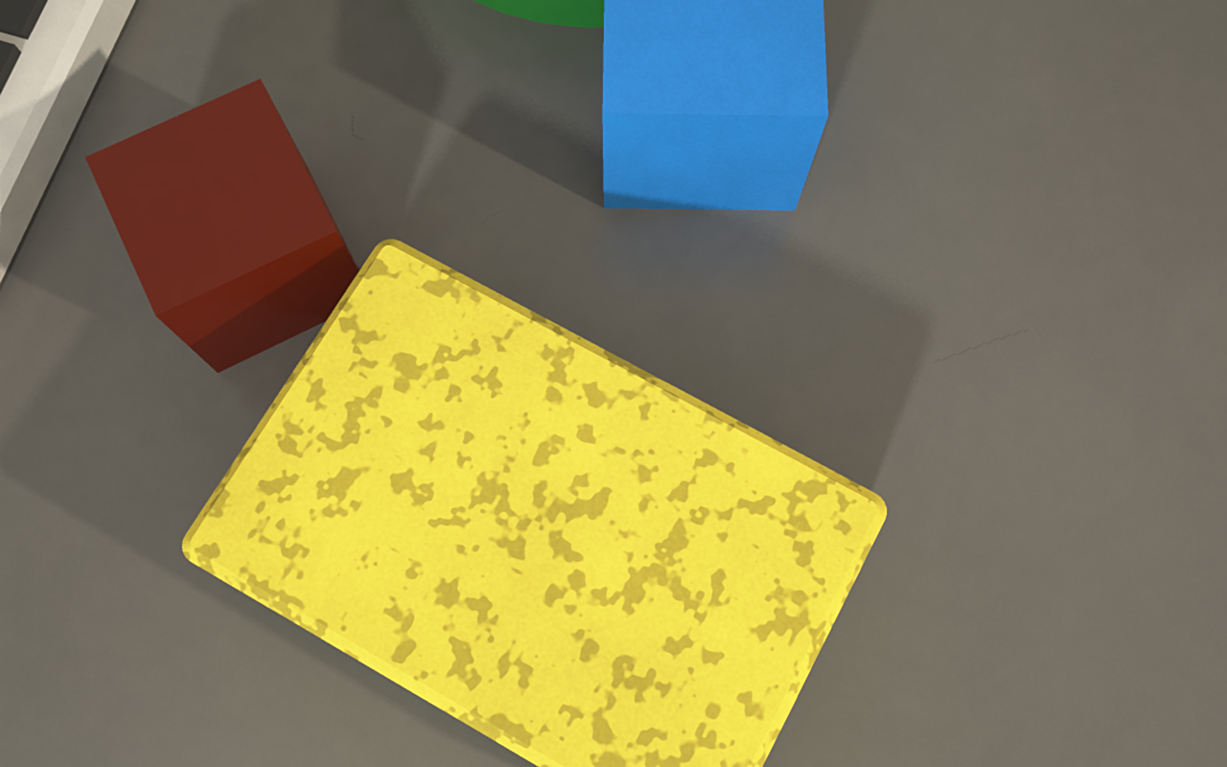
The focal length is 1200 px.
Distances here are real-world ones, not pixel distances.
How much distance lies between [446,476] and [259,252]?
5.2cm

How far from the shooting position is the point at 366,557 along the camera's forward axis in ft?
0.639

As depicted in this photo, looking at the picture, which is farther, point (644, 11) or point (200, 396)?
point (200, 396)

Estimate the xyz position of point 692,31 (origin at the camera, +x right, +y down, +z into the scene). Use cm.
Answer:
(1.4, -6.3, 21.4)

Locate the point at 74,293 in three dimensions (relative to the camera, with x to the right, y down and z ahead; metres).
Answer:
(-0.109, -0.018, 0.242)

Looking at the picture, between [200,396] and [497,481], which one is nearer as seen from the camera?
[497,481]

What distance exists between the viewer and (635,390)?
0.203 m

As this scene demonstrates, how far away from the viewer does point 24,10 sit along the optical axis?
0.241 meters

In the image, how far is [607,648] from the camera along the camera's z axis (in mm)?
191

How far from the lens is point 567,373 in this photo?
0.204 metres

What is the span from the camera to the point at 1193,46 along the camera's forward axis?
0.848 feet

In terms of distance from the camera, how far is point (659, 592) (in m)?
0.193

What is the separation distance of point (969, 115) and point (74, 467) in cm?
19.5

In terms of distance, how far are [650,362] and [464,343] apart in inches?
1.84

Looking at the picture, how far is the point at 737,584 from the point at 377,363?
0.232ft

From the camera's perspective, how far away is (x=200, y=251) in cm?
20.8

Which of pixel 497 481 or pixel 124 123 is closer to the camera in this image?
pixel 497 481
